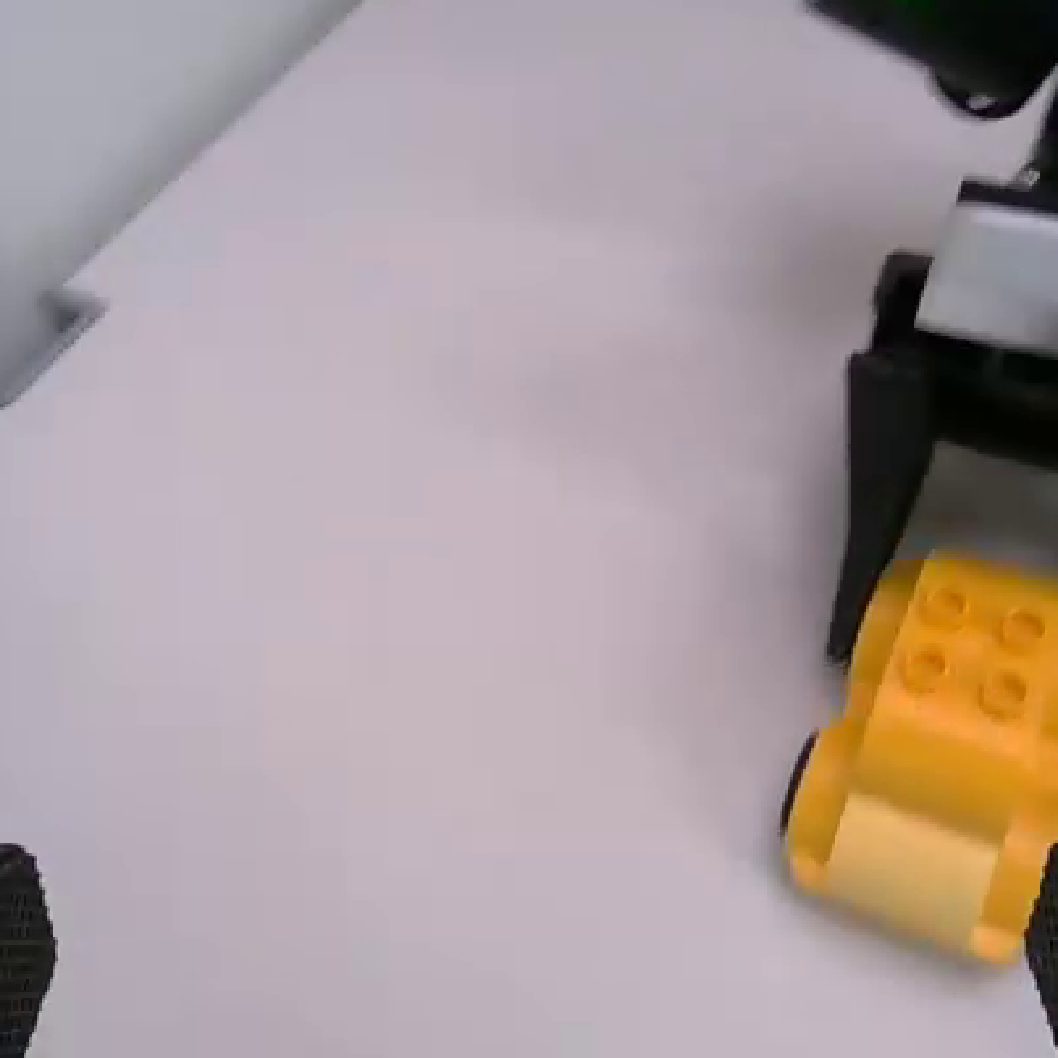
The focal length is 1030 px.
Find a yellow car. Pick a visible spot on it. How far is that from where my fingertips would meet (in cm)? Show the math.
Where the fingertips would meet: pixel (542, 899), depth ≈ 9.5 cm
Yellow car: pixel (949, 754), depth ≈ 21.8 cm
Ahead = object depth - fingertip depth = 21.8 - 9.5 = 12.3 cm
Right of the fingertips ≈ 8.7 cm
Down from the fingertips ≈ 1.4 cm
Straight-line distance = sqrt(ahead^2 + right^2 + down^2) = sqrt(12.3^2 + 8.7^2 + 1.4^2) = 15.1 cm
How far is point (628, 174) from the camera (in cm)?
42.0
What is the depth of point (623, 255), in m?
0.39
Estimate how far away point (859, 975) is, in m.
0.24
